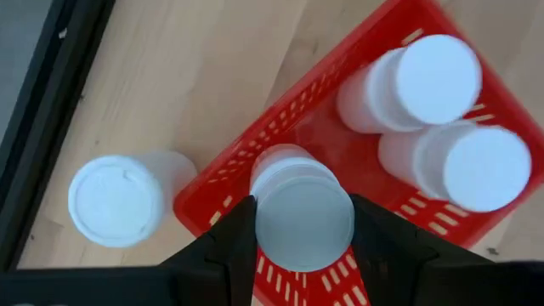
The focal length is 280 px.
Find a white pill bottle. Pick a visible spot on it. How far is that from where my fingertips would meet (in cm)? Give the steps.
Where the fingertips would meet: at (299, 204), depth ~ 11.0 cm
White pill bottle: at (303, 212), depth ~ 8.9 cm
Ahead = object depth - fingertip depth = 8.9 - 11.0 = -2.1 cm
Right of the fingertips ~ -0.1 cm
Down from the fingertips ~ -0.1 cm
Total distance = sqrt(ahead**2 + right**2 + down**2) = sqrt((-2.1)**2 + (-0.1)**2 + (-0.1)**2) = 2.1 cm
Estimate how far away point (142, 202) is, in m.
0.112
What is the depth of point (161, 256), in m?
0.181
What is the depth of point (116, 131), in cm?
17.5
